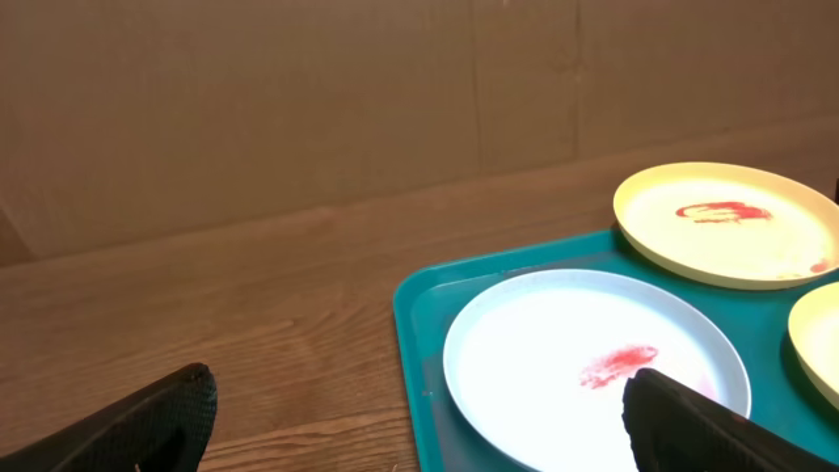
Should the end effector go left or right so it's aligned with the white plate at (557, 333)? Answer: The white plate at (557, 333) lies to the gripper's right.
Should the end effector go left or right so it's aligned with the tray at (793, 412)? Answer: The tray at (793, 412) lies to the gripper's right.
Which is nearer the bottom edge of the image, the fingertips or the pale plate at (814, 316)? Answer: The fingertips are closer to the bottom edge than the pale plate at (814, 316).
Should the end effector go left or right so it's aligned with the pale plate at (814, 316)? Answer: The pale plate at (814, 316) lies to the gripper's right.
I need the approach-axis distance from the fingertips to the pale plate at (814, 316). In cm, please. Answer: The along-axis distance from the fingertips to the pale plate at (814, 316) works out to 16.6 cm.
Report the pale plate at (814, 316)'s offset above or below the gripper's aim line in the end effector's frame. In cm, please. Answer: The gripper's vertical error to the pale plate at (814, 316), expressed in its own frame, is 10.3 cm down.
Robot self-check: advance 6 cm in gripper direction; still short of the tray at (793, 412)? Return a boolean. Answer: True
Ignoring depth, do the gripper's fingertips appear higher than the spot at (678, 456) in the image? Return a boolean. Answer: True.
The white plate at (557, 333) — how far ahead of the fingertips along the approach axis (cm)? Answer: The white plate at (557, 333) lies ahead of the gripper tips, along the gripper axis, by 18.8 cm.
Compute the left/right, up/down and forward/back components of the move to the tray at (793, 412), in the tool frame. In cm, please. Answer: Using the gripper's own axes, the move from the fingertips to the tray at (793, 412) is 22.0 cm right, 12.8 cm down and 10.7 cm forward.
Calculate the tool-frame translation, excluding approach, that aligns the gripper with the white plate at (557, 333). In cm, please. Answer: Aligning the claw with the white plate at (557, 333) in the tool frame takes 10.5 cm right and 13.5 cm down.
